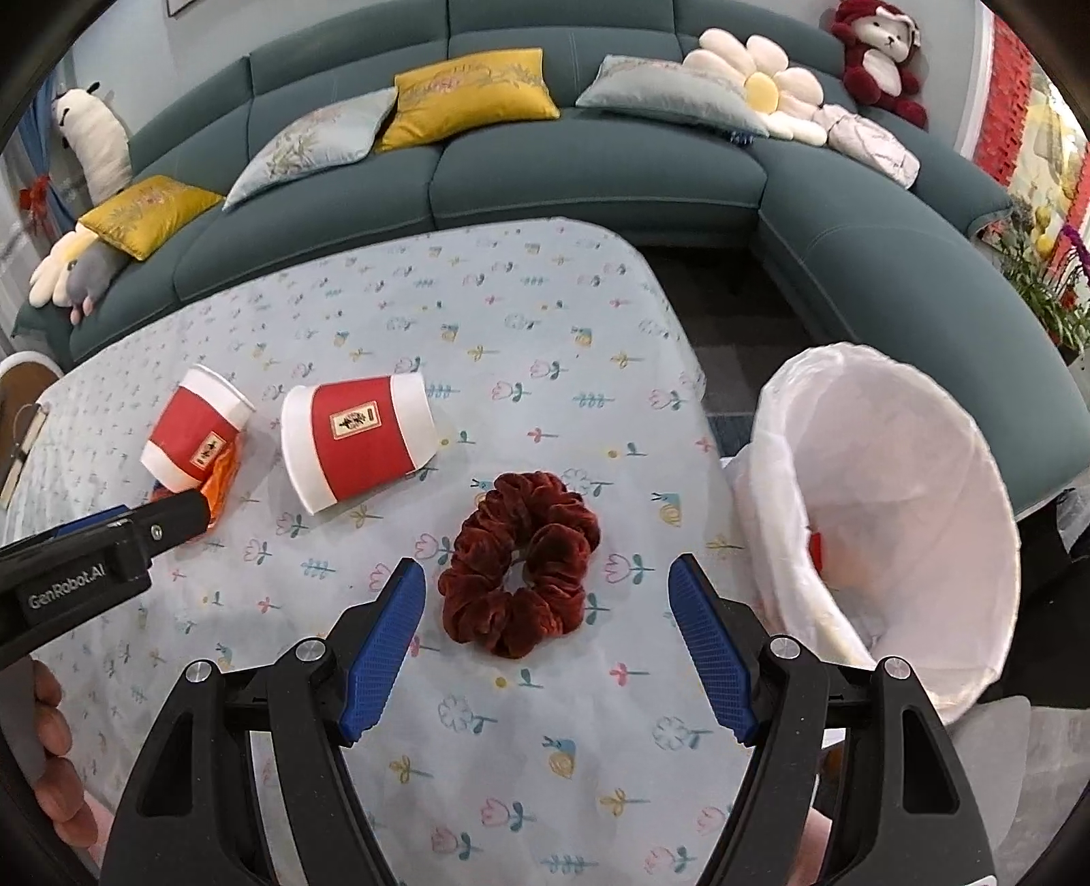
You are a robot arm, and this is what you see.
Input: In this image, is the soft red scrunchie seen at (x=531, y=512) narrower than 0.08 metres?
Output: yes
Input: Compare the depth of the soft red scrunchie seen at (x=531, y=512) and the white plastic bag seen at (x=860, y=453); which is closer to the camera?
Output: The soft red scrunchie sits closer.
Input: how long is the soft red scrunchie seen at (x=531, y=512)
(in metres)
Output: I'd say 0.087 metres.
